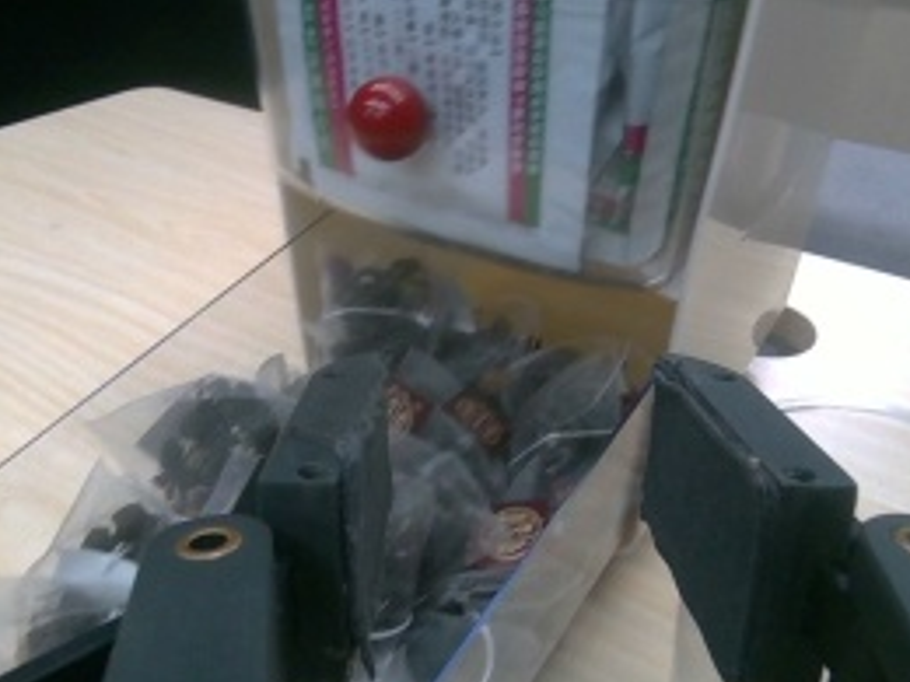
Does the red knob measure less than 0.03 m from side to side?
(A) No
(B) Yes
B
